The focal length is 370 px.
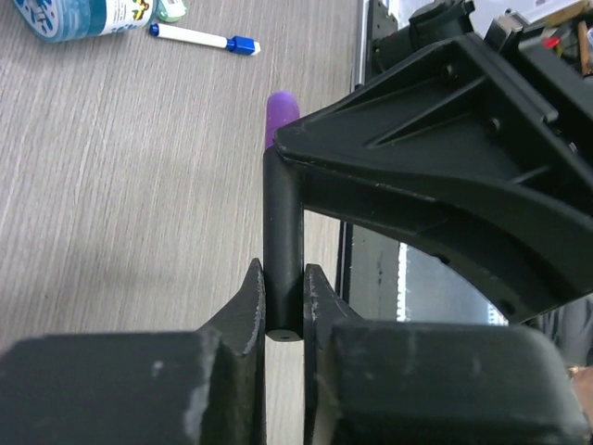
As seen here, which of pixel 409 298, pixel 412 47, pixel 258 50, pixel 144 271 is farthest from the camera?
pixel 409 298

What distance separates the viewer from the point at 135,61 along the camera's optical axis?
0.290 metres

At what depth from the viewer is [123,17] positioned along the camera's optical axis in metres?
0.242

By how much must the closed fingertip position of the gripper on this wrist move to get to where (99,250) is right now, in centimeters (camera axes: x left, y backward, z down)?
(13.7, -10.7, 0.0)

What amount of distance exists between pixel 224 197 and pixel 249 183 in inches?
1.31

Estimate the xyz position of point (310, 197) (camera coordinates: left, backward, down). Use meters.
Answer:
(-0.006, -0.159, -0.012)

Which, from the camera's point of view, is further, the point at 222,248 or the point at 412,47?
the point at 412,47

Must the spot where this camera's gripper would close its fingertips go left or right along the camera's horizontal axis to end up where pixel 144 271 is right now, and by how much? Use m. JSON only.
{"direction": "left", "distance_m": 0.114}

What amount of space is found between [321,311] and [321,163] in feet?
0.199

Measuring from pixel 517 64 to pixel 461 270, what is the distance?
0.082 m

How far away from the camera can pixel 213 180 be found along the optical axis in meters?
0.329

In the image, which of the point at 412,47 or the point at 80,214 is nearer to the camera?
the point at 80,214

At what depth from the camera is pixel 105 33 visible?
0.824 feet

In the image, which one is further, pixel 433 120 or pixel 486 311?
pixel 486 311

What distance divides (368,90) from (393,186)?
4.1 cm

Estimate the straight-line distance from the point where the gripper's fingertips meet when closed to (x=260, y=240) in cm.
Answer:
21.3

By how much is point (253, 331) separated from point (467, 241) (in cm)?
10.5

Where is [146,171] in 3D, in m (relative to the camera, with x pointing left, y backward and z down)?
(0.119, -0.287, -0.042)

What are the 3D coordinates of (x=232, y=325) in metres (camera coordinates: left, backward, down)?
(0.015, -0.084, 0.023)

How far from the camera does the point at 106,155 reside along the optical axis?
266mm

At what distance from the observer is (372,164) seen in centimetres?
12.8

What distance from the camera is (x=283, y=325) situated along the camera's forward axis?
122 mm

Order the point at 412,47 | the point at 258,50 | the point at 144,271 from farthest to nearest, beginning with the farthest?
the point at 412,47 > the point at 258,50 > the point at 144,271

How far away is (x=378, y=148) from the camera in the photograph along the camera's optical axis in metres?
0.132

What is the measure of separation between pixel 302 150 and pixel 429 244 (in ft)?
0.218

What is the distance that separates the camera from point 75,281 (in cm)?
24.4

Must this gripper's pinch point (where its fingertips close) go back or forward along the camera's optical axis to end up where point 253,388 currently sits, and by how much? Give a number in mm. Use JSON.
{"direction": "back", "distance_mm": 80}
